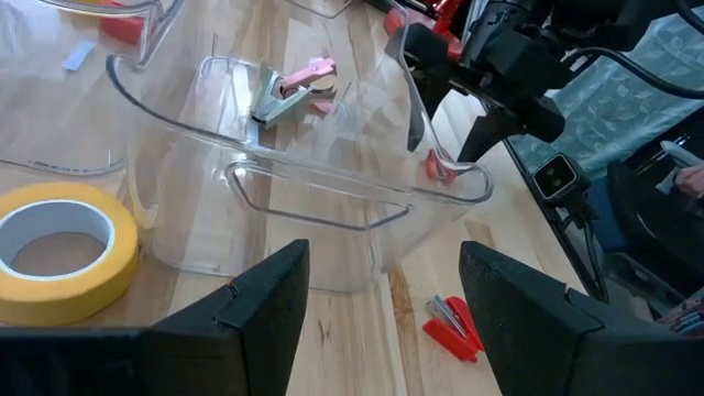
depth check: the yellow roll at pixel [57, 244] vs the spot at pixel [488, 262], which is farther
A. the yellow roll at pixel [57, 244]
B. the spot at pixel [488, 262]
A
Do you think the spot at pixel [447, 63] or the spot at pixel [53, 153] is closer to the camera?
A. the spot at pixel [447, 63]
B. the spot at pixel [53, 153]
B
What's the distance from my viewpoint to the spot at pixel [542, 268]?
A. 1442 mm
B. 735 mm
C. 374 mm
C
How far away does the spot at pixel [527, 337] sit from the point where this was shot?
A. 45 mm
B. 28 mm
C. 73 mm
C
